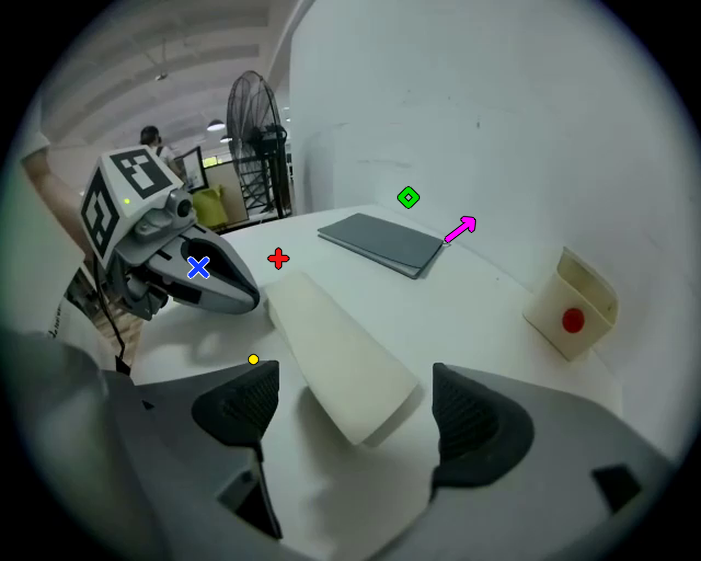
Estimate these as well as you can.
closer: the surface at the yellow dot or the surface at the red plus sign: the surface at the yellow dot
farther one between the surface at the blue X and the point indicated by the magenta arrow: the point indicated by the magenta arrow
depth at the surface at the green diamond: 42.4 centimetres
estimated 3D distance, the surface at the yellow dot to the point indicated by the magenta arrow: 44.1 centimetres
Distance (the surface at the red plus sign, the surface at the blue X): 16.4 centimetres
